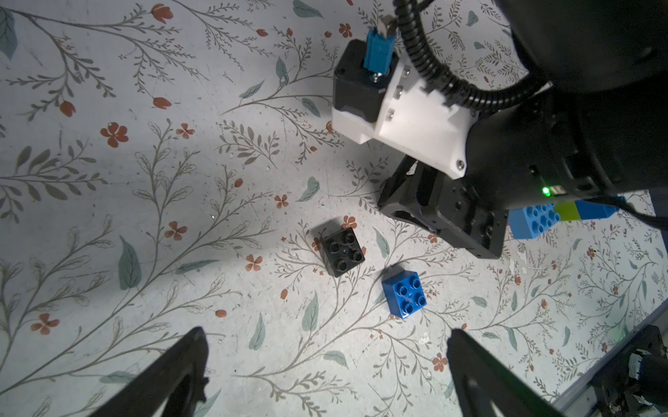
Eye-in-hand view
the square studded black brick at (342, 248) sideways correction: Right 0.7 cm
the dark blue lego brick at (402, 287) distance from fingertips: 14.0 cm
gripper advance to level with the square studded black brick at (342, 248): 10.5 cm
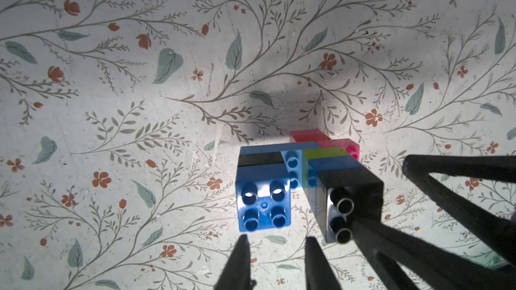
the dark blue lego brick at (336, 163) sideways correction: Right 3.3 cm
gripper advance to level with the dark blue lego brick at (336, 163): 4.7 cm
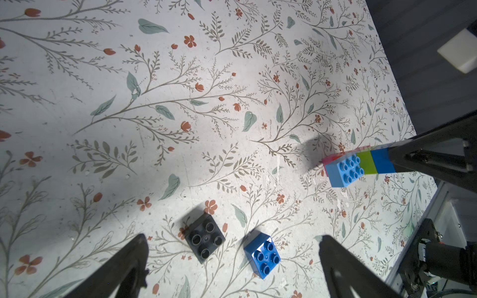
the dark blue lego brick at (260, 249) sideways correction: Right 2.6 cm
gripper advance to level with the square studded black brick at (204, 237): 5.0 cm
